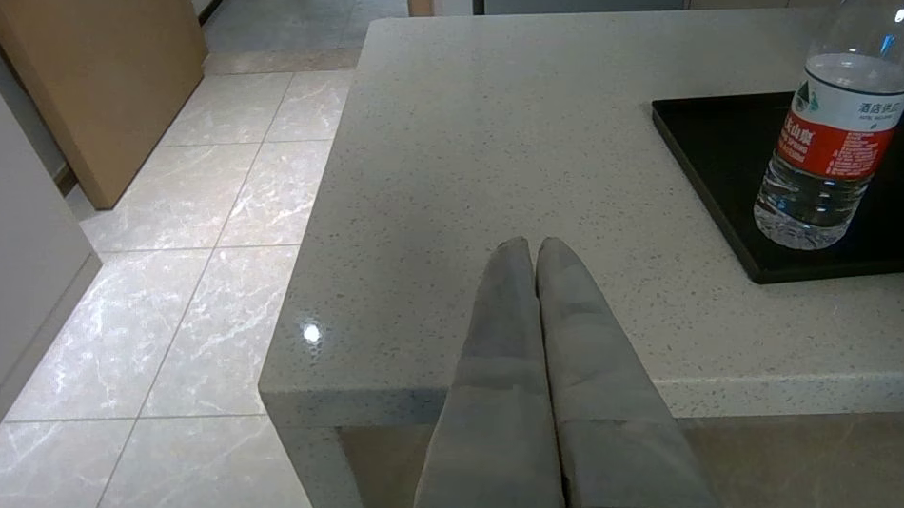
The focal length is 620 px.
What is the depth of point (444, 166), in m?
0.561
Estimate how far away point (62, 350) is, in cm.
163.4
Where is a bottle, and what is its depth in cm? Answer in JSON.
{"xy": [874, 44], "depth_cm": 35.7}
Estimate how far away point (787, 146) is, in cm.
42.1
